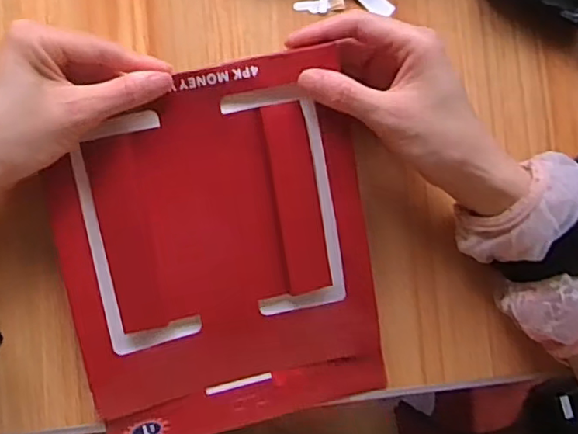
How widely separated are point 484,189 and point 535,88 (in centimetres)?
13.9

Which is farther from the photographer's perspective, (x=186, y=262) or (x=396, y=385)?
(x=396, y=385)

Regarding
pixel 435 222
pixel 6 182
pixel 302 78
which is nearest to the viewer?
pixel 6 182

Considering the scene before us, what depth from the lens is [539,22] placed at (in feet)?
1.53

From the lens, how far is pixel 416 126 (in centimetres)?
35.0

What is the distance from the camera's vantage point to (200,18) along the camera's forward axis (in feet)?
1.31

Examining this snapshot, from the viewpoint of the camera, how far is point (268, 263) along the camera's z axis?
37.7 cm

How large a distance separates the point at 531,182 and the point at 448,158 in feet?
0.18

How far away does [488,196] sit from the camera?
37.5cm

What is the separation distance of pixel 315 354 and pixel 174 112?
0.614 feet

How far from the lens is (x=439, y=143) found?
1.162 ft

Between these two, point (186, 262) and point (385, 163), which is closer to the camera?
point (186, 262)

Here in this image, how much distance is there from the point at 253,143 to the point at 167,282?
106 millimetres

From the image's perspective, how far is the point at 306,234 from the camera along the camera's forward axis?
1.242ft

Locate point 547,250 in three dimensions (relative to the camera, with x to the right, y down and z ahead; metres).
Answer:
(0.153, 0.020, 0.369)

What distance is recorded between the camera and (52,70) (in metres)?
0.31

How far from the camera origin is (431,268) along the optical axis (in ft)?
1.42

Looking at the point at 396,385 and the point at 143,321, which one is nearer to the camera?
the point at 143,321

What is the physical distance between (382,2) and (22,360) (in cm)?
35.6

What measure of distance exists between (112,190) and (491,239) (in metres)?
0.24

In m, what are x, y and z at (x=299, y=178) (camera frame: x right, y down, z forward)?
(0.006, -0.025, 0.372)

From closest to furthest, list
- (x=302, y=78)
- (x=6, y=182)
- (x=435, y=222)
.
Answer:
(x=6, y=182), (x=302, y=78), (x=435, y=222)

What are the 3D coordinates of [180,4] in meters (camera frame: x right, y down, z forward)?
(-0.077, -0.150, 0.394)
